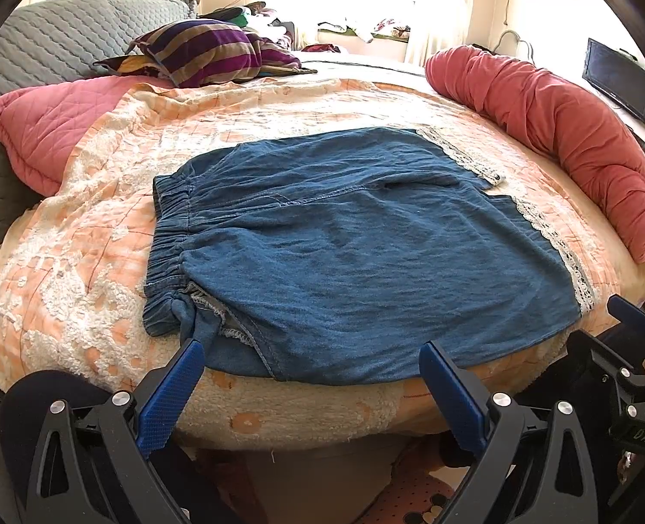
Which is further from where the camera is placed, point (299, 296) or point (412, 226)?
point (412, 226)

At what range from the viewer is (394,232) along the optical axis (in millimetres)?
242

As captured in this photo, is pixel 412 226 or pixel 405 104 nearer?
pixel 412 226

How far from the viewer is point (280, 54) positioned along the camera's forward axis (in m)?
0.717

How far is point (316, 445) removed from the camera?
0.175m

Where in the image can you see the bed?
(78, 253)

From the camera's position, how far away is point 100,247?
20.7 centimetres

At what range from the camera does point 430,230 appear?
0.247 metres

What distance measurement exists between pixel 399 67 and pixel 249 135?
4.276 feet

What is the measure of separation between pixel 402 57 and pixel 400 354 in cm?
326.0

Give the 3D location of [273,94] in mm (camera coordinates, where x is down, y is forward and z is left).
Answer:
(-399, 528, 112)

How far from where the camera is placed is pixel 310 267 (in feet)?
0.678

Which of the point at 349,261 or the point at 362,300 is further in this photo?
the point at 349,261

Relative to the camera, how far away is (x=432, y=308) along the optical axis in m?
0.193

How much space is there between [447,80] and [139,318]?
1.086 meters

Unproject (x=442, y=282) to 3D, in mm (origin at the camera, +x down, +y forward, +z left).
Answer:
(17, 209, -102)

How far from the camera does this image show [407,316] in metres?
0.188

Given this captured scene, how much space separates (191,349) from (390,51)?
128.38 inches

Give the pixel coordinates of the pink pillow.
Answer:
[44, 128]
